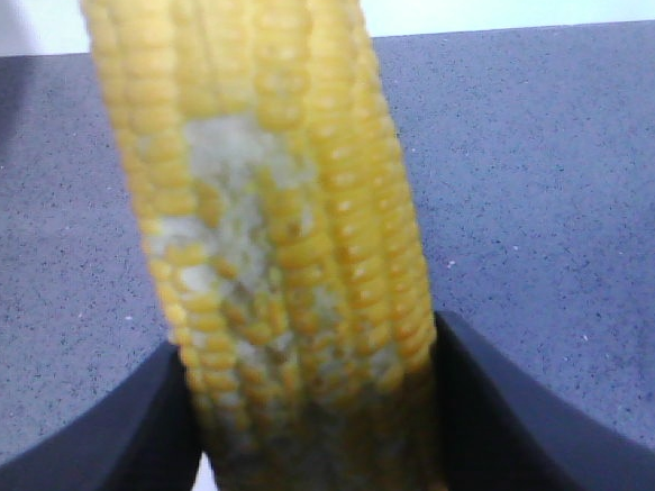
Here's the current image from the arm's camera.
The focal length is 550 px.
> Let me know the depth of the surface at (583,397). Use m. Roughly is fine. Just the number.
0.40
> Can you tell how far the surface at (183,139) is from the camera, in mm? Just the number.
88
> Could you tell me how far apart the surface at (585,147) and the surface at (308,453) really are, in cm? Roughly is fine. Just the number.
48
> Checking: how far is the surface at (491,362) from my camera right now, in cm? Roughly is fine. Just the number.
10
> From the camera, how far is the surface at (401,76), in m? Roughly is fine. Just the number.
0.55
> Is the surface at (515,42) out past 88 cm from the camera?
no
